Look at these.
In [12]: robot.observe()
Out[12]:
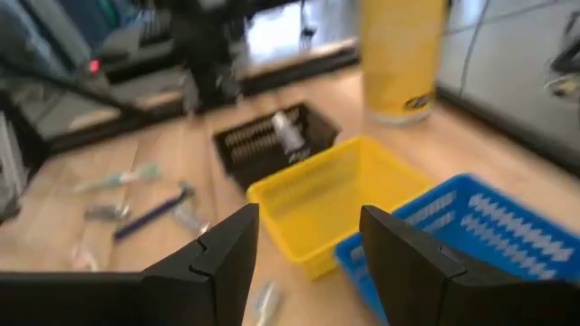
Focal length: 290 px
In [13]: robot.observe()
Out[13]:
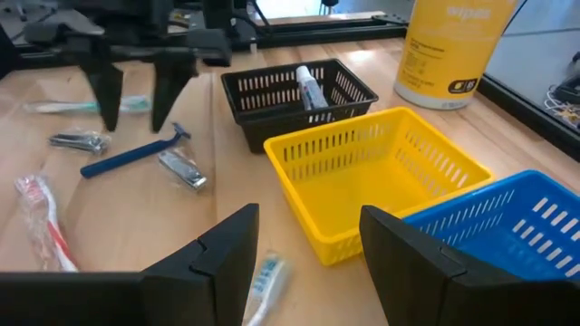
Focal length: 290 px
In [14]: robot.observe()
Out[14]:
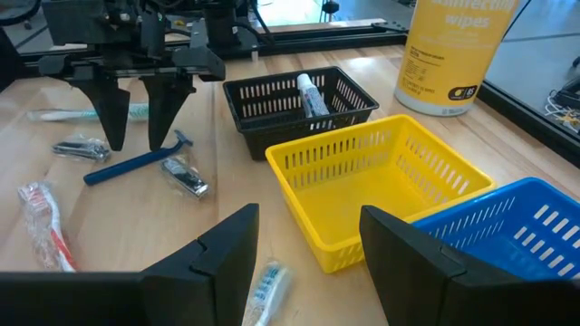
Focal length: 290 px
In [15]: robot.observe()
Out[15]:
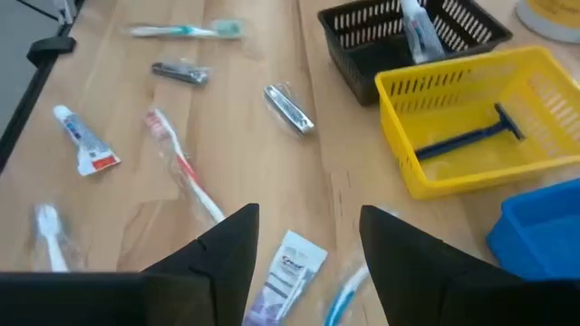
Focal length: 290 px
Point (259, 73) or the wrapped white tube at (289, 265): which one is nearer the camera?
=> The wrapped white tube at (289, 265)
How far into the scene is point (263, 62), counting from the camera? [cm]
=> 35.7 cm
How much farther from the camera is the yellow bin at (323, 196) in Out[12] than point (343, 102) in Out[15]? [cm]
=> 4.9 cm
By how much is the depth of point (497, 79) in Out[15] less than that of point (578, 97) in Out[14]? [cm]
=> 172.1 cm
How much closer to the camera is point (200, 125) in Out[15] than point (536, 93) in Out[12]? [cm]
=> 160.5 cm
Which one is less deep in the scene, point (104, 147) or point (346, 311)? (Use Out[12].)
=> Point (346, 311)
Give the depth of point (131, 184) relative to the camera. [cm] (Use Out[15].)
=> 28.6 cm
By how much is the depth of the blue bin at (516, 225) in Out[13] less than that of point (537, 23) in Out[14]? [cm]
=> 315.9 cm
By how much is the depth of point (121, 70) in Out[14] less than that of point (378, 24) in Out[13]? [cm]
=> 33.3 cm
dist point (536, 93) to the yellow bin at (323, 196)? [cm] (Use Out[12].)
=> 228.6 cm
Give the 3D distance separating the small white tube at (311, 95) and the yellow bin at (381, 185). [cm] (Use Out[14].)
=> 13.3 cm
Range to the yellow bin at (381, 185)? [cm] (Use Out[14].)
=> 29.9 cm
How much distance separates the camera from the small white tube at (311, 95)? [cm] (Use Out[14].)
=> 35.1 cm
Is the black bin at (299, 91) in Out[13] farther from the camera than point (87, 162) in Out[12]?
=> No
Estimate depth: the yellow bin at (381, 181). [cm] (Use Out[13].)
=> 29.4 cm
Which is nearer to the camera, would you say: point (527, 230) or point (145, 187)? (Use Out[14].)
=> Point (527, 230)
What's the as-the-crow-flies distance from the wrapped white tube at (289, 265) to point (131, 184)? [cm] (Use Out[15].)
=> 17.5 cm
